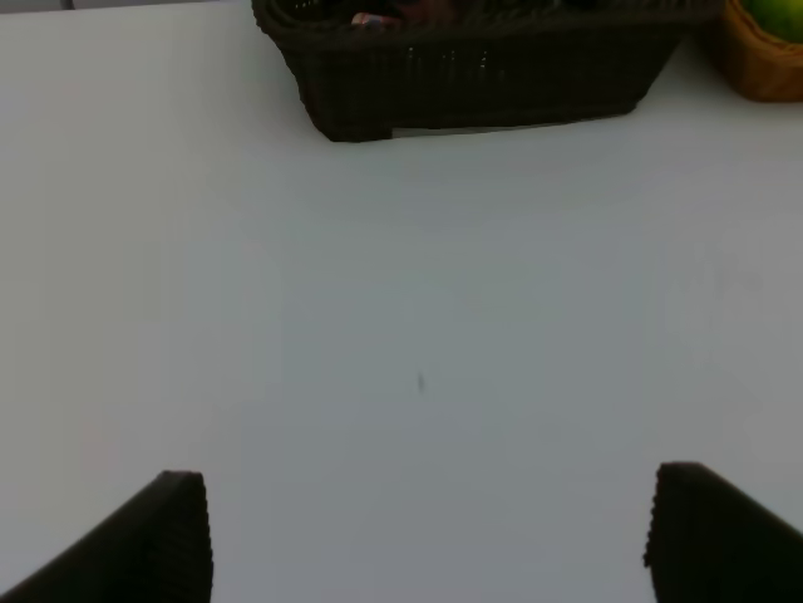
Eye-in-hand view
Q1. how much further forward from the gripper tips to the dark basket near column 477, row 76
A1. 41.3 centimeters

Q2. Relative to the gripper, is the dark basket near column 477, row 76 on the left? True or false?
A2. False

